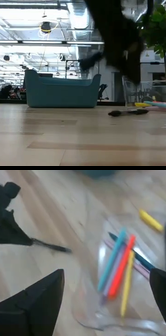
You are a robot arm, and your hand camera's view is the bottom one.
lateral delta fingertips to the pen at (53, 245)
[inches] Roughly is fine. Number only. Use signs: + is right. -4
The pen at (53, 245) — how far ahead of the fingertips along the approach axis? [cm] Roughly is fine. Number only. 28
